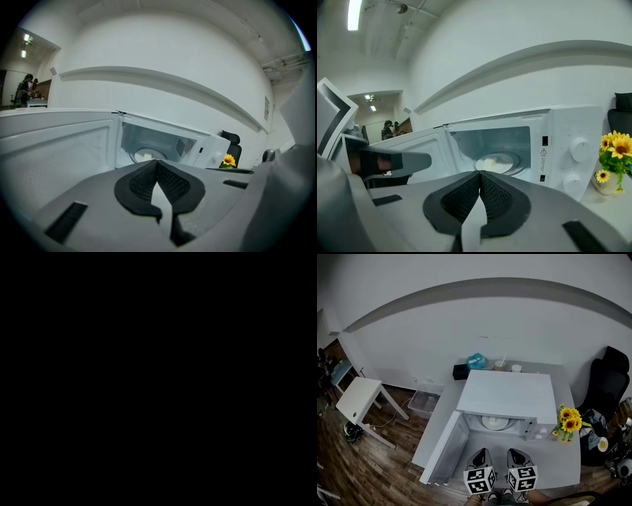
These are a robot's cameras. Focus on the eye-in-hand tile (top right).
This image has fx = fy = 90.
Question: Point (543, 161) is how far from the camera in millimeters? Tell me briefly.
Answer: It's roughly 161 mm from the lens.

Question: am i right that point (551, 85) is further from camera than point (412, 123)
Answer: No

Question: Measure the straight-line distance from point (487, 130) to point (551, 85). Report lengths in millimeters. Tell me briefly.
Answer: It comes to 696 mm.

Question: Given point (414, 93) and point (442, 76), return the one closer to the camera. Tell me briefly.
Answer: Point (442, 76) is nearer.

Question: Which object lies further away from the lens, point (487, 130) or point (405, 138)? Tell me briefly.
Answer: Point (487, 130) is the more distant one.

